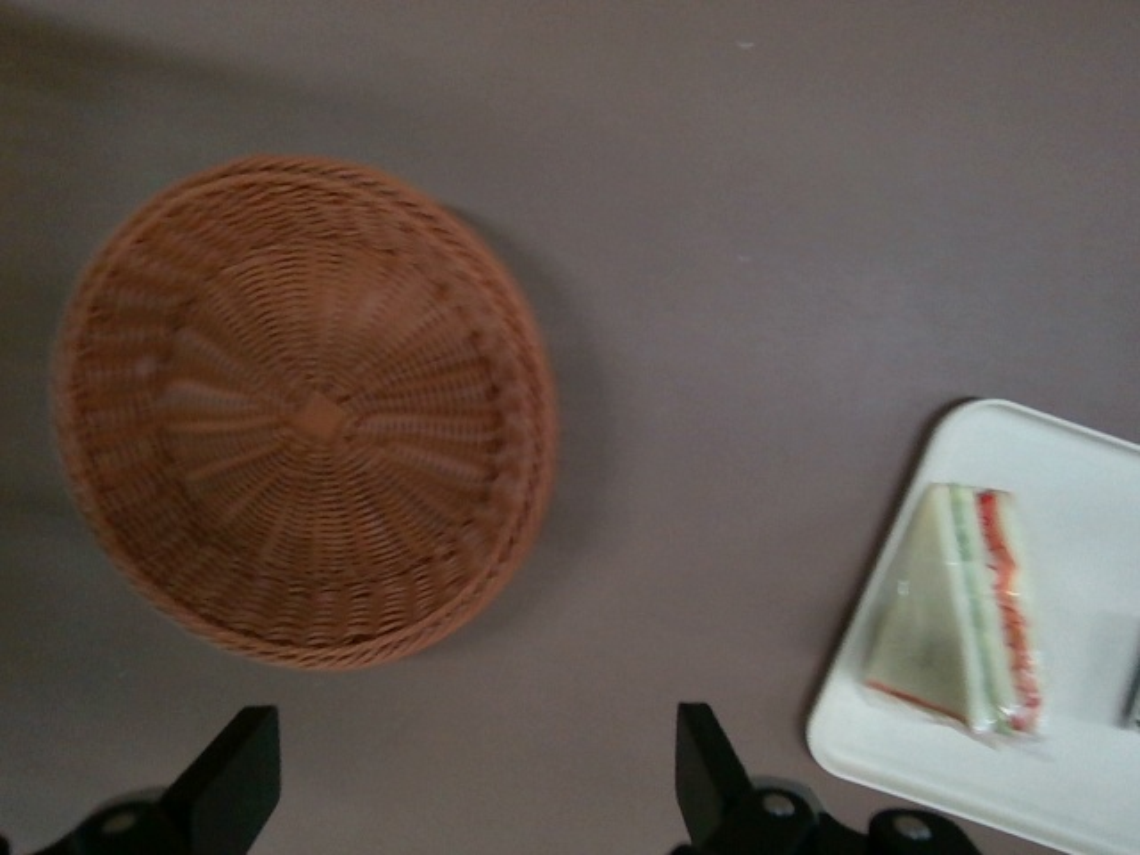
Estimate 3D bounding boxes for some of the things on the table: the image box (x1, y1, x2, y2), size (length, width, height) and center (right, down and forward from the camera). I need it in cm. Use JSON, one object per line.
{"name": "brown wicker basket", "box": [53, 157, 556, 668], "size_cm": [28.4, 27.8, 5.8], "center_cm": [-15.2, -0.4, 41.6]}

